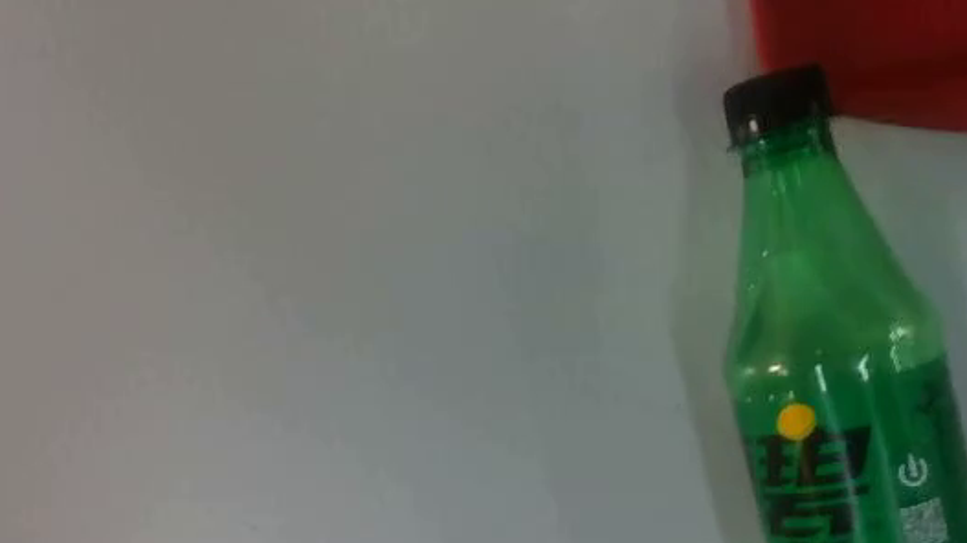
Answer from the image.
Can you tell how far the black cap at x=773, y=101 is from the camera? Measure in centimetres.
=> Somewhere near 30.8 cm.
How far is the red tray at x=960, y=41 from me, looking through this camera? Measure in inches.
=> Its depth is about 13.5 in.
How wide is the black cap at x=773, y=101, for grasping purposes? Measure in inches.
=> Somewhere near 0.6 in.
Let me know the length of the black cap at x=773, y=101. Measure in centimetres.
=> Probably 2.8 cm.
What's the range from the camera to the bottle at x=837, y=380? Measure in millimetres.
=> Looks like 299 mm.
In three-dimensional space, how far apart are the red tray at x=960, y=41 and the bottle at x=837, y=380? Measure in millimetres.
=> Roughly 123 mm.
